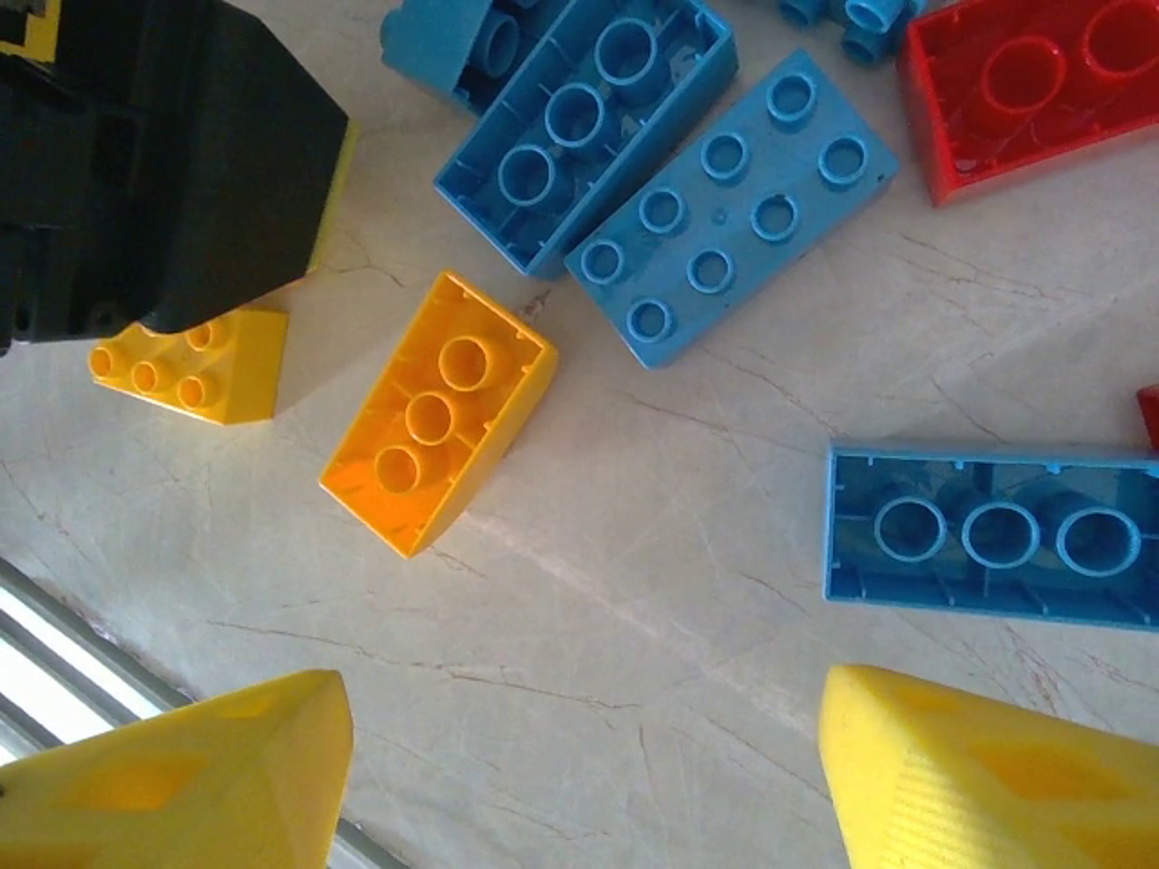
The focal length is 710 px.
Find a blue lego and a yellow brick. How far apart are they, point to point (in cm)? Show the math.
Blue lego: pixel (625, 73), depth ≈ 15.2 cm
Yellow brick: pixel (210, 372), depth ≈ 18.9 cm
Difference across the image ≈ 12.4 cm
Depth difference = 18.9 − 15.2 = 3.7 cm
Straight-line distance = √(difference across the image² + depth difference²) = √(12.4² + 3.7²) = 12.9 cm
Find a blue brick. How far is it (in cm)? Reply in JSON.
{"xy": [1011, 534], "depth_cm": 13.8}
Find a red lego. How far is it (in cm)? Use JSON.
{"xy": [1016, 82], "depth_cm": 12.8}
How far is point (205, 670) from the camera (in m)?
0.227
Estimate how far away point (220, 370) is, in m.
0.189
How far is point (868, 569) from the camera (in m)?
0.150
